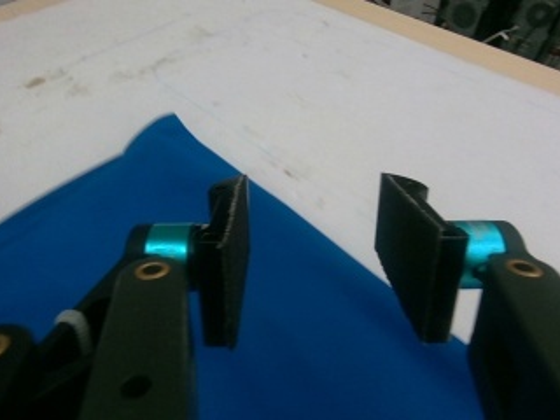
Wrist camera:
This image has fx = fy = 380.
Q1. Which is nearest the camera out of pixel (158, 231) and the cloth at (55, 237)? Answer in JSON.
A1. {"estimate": "pixel (158, 231)"}

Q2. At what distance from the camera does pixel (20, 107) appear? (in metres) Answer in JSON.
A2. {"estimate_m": 0.30}

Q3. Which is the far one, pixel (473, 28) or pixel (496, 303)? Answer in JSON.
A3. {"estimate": "pixel (473, 28)"}

